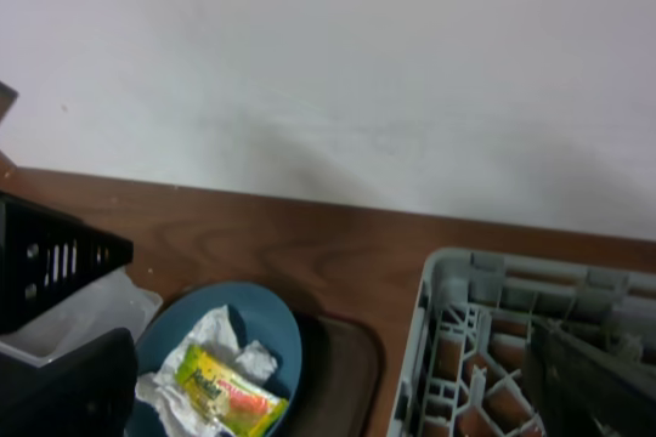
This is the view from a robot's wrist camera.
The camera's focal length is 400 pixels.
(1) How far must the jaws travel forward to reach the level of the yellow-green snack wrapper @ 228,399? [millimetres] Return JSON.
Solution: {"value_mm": 221}
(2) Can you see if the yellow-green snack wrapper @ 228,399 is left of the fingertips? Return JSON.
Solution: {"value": true}
